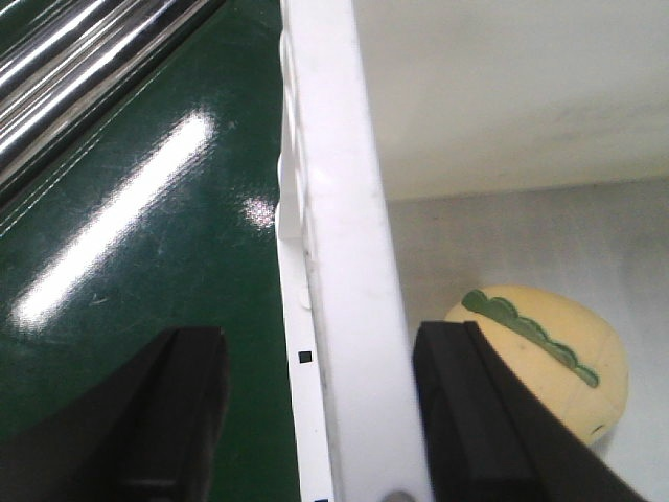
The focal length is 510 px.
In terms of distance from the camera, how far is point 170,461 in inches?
2.81

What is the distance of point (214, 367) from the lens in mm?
95

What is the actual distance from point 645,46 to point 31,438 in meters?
0.235

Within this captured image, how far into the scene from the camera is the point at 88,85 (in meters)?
0.358

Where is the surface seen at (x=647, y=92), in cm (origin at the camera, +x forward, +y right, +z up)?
(23.7, 14.9, 6.2)

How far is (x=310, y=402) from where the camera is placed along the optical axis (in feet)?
0.949

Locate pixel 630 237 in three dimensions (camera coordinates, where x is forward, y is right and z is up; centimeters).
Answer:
(34.0, 20.3, -0.6)

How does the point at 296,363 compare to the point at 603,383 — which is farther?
the point at 296,363

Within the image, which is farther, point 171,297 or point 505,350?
point 171,297

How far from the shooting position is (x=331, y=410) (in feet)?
0.284

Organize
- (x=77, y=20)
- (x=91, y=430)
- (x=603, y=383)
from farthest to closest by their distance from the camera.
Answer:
(x=77, y=20), (x=603, y=383), (x=91, y=430)

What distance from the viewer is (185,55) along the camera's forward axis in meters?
0.364

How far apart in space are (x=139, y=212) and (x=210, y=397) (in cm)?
25.4

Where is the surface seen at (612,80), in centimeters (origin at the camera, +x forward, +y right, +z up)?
(22.3, 12.5, 6.4)

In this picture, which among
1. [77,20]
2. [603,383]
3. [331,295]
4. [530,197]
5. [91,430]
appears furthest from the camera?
[77,20]

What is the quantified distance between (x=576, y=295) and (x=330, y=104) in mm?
278

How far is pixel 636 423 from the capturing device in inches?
11.95

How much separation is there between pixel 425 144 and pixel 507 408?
19.6cm

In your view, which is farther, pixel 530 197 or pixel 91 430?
pixel 530 197

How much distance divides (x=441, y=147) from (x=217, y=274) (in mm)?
150

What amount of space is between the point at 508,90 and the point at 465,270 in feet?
0.438

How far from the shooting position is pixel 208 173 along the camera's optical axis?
1.097ft

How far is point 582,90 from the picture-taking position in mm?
229
